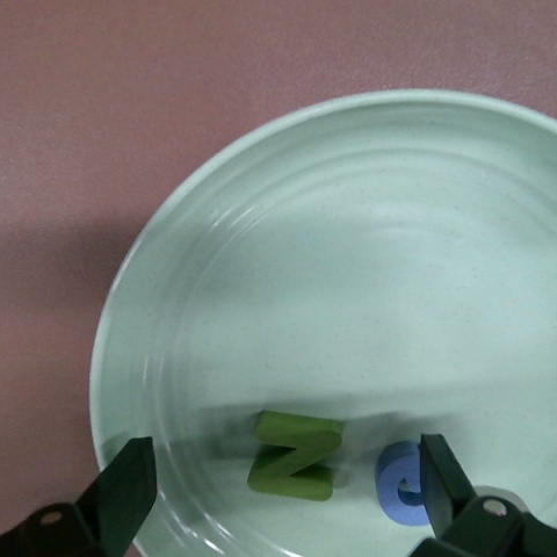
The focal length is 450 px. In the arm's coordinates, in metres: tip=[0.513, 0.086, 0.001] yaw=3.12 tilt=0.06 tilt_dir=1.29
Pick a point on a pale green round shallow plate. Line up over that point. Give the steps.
Pale green round shallow plate: pixel (403, 266)
Spot straight below the gripper: (287, 443)
Error right in the picture ≈ 0.042 m
Error up in the picture ≈ 0.065 m
Picture right, in the arm's axes = (cos(yaw), sin(yaw)) = (cos(3.12), sin(3.12)) = (-1.000, 0.022)
Picture up, in the arm's axes = (-sin(yaw), cos(yaw)) = (-0.022, -1.000)
Move = error right × picture right + error up × picture up = 0.042 × (-1.000, 0.022) + 0.065 × (-0.022, -1.000) = (-0.043, -0.064) m
New position = tip + move = (0.513, 0.086) + (-0.043, -0.064) = (0.470, 0.022) m
Length of the move = √((-0.043)² + (-0.064)²) = 0.077 m
Lined up before moving (within 0.02 m)? 0.077 ≥ 0.02, so no
